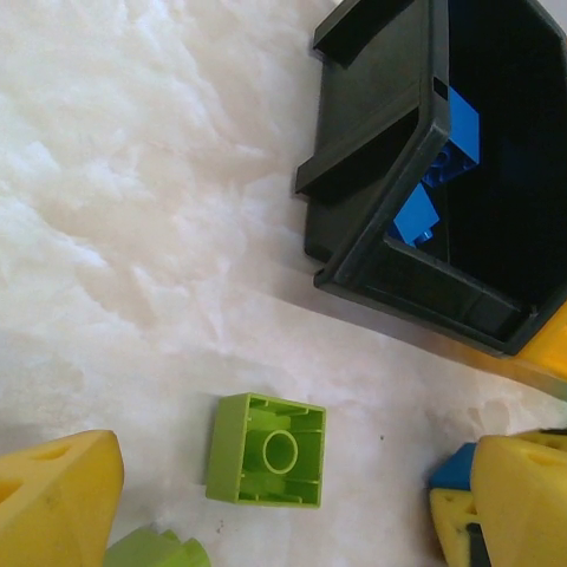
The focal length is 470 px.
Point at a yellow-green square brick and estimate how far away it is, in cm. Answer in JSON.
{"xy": [268, 440], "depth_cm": 14.4}
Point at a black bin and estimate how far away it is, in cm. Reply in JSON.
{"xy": [520, 235], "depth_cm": 23.6}
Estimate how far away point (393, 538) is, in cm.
19.1
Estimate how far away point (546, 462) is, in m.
0.078
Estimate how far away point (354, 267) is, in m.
0.168
